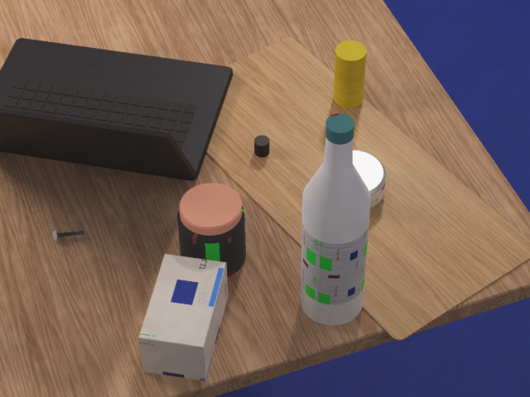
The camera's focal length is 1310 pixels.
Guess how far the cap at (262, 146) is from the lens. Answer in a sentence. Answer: The cap at (262, 146) sits 174 centimetres from the camera.
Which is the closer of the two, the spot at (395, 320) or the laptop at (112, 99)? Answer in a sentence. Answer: Between the laptop at (112, 99) and the spot at (395, 320), the nearer to the camera turns out to be the spot at (395, 320).
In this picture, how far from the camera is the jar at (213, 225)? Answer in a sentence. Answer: Along the camera's viewing axis, the jar at (213, 225) is 155 centimetres out.
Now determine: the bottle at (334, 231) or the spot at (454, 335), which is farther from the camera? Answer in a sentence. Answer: Of the bottle at (334, 231) and the spot at (454, 335), the more distant from the viewpoint is the spot at (454, 335).
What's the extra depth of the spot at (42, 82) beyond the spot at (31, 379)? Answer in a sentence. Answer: The depth of the spot at (42, 82) exceeds that of the spot at (31, 379) by 32 centimetres.
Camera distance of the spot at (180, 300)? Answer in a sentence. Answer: The distance from the camera to the spot at (180, 300) is 151 centimetres.
